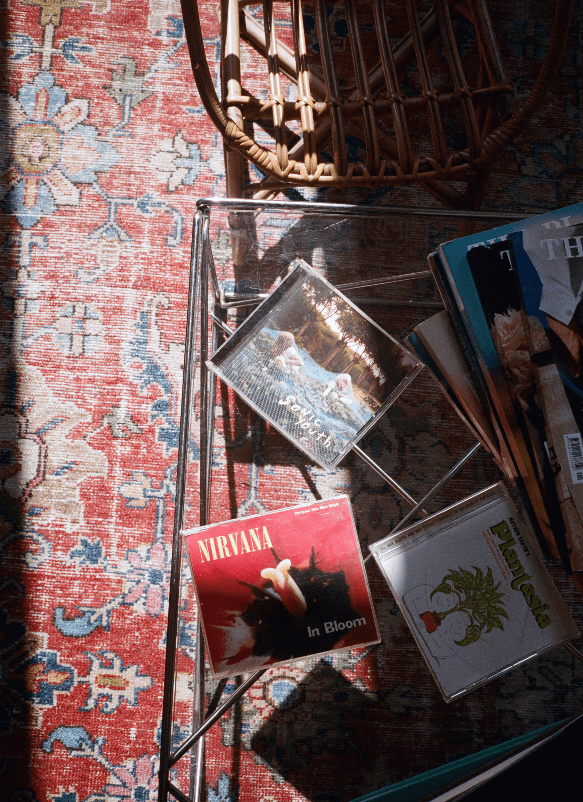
Which is farther away in this picture, the red nirvana album cover at (281,587) or point (118,620)? point (118,620)
Find the distance between the magazine cover at (485,396) and point (220,470). Report lengths in meters. Leave out the unit. 0.36
Please tell me the depth of the magazine cover at (485,396) as seen from the camera. Report lengths in meters. Leave out the unit. 0.54
